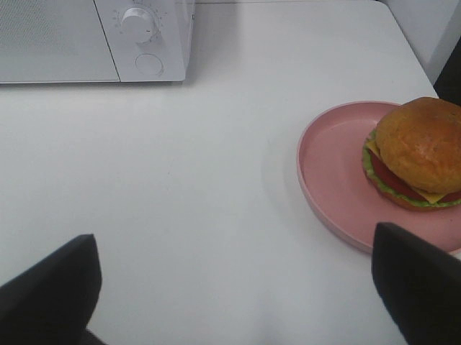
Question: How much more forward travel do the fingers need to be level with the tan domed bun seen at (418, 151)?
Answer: 210 mm

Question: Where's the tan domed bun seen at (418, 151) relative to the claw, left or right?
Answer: right

